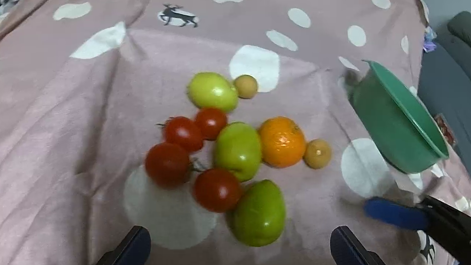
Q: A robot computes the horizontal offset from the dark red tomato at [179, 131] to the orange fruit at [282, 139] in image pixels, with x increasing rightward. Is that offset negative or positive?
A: Positive
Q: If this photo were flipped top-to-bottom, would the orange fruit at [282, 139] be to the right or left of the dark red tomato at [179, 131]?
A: Right
